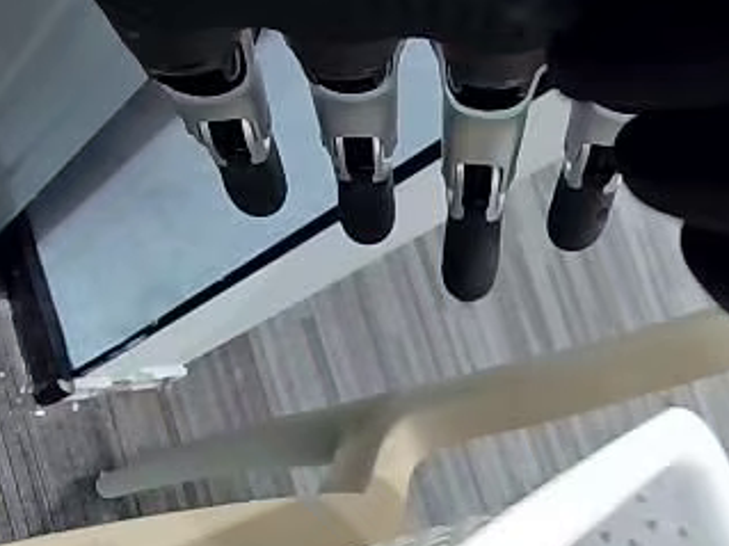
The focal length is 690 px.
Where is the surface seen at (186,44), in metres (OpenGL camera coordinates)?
(-0.023, 0.031, -0.101)

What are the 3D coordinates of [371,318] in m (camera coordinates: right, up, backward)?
(0.010, -0.061, -0.900)

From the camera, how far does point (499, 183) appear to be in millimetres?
165

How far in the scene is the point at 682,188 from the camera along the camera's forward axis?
6.1 cm

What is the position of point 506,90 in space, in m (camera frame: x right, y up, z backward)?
(0.028, 0.036, -0.133)

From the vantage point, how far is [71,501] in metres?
0.65

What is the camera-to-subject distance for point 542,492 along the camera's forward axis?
162 mm

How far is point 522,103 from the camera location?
140mm

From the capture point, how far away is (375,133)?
0.17m

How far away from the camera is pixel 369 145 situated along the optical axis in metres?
0.17

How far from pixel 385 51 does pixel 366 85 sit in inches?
0.78

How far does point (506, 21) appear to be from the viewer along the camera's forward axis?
0.219ft

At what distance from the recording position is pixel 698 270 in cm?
6.8
